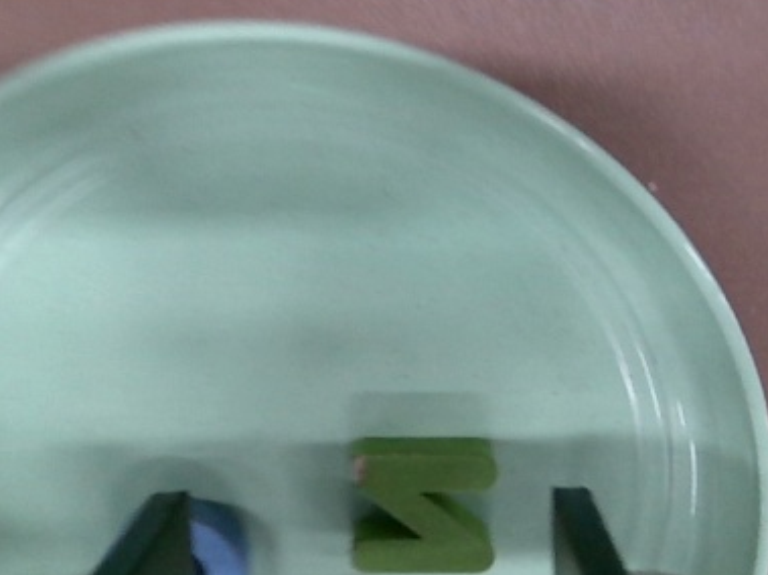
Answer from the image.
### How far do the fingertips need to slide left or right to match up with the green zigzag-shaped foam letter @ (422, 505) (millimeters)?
Right: 11 millimeters.

